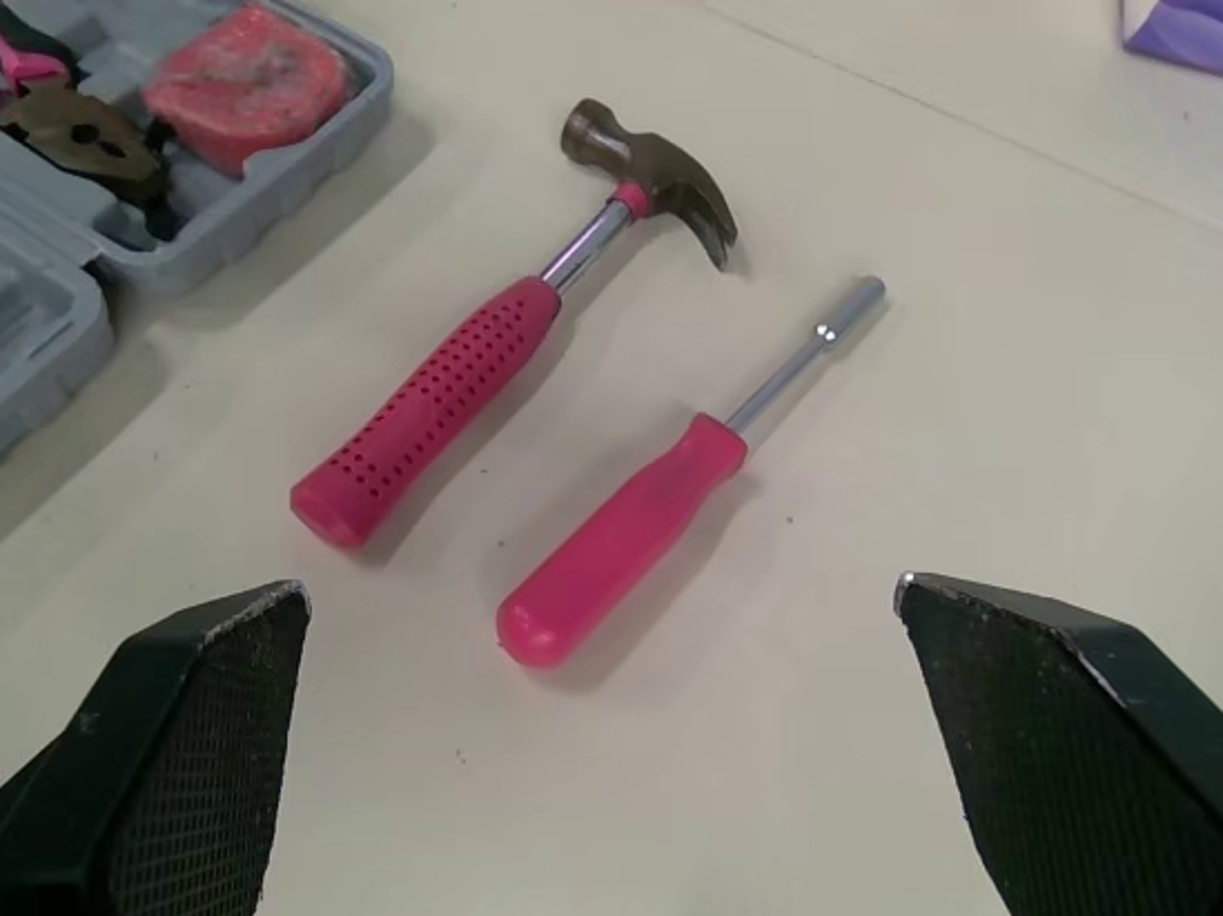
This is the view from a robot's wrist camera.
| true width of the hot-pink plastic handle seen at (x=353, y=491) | 1.9 cm |
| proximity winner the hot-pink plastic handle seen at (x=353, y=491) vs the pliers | the hot-pink plastic handle |
